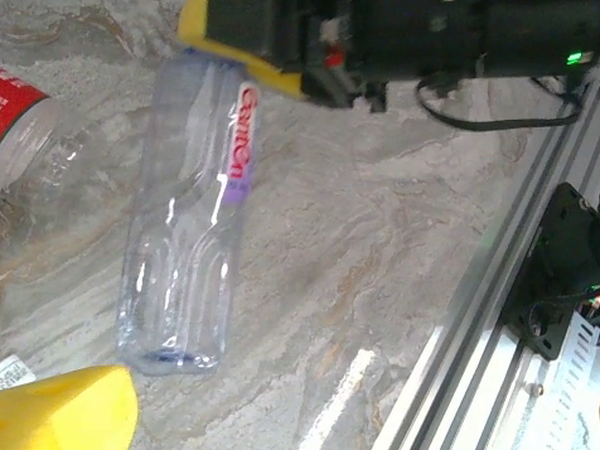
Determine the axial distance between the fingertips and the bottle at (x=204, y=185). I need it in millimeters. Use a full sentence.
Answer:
Only counting the approach direction, the bottle at (x=204, y=185) is forward of the fingertip plane by 157 millimeters.
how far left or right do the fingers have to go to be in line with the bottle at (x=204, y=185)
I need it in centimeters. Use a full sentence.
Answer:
Seen from the wrist camera, the bottle at (x=204, y=185) is offset from the fingertips by 8.0 centimeters to the left.
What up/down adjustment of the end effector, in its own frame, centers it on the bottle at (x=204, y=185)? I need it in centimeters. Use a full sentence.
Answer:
The up/down offset of the bottle at (x=204, y=185) from the tool axis, in the end effector's frame, is 2.4 centimeters down.
